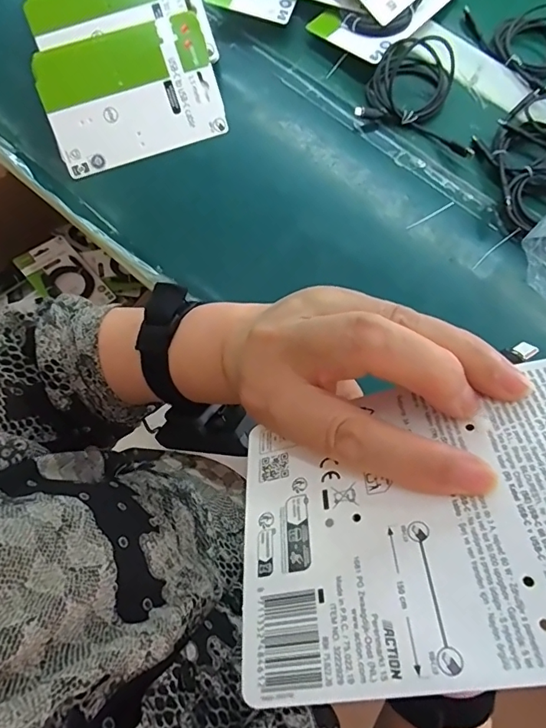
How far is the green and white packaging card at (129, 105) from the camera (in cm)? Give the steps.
Edges: (47, 119), (212, 67)
Actual span ≈ 18.9 cm
Span in the image = √((212 - 47)² + (119 - 67)²) = 173 px
Focal length ≈ 470 px
Distance from the camera = focal length × actual span / span in the image = 470 × 18.9 / 173 = 51.3 cm
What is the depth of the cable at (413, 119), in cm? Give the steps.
Edges: (437, 35), (438, 143)
Actual span ≈ 11.4 cm
Span in the image = √((438 - 437)² + (143 - 35)²) = 108 px
Distance from the camera = focal length × actual span / span in the image = 470 × 11.4 / 108 = 49.6 cm
